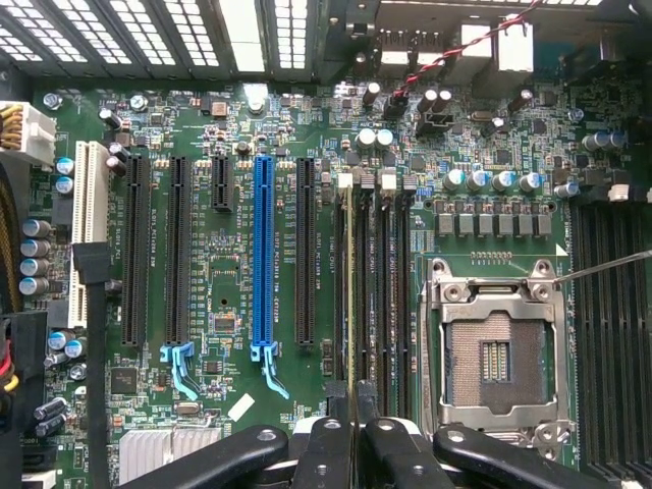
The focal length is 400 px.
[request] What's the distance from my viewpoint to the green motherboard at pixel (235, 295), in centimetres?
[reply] Around 19.8 cm
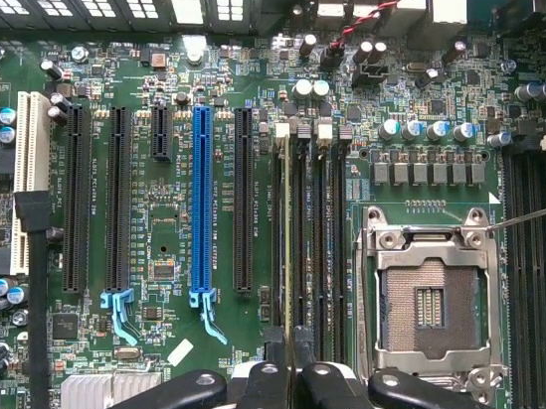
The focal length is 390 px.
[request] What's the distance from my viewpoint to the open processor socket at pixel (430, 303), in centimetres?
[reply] Around 20.3 cm
